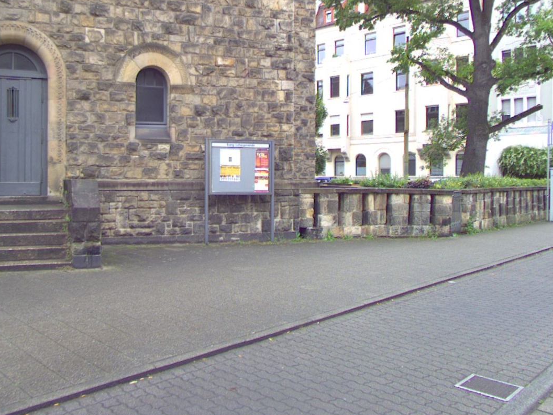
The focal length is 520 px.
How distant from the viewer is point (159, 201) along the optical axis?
387 inches

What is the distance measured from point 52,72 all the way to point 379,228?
7595mm

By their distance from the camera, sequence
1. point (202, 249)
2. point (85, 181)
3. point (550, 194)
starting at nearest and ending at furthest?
point (85, 181), point (202, 249), point (550, 194)

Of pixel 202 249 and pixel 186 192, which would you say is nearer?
pixel 202 249

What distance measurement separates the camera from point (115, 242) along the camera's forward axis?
9.49 meters

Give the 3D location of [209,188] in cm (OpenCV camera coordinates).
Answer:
(-131, -36, 997)

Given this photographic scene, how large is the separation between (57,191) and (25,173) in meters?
0.69

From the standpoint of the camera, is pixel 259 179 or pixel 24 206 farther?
pixel 259 179

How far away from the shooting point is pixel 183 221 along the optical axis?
10.0 meters

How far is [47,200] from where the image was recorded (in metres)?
8.98

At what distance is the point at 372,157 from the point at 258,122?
39.7 metres

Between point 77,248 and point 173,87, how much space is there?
4.01 metres

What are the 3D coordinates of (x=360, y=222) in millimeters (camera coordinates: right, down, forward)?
(1776, 298, 11810)

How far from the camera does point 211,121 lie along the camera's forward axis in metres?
10.3

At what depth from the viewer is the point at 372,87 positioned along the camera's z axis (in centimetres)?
5365

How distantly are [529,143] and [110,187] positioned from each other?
38.6 m

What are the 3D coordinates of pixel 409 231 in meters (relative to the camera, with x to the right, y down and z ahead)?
(2.94, 0.51, 12.40)

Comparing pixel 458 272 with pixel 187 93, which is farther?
pixel 187 93

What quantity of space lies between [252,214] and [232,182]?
2.77 ft

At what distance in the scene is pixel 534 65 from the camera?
24.9 m

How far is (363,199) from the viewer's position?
11976 millimetres

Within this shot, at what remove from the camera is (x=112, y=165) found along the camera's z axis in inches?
374

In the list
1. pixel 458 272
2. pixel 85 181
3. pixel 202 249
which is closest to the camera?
pixel 85 181
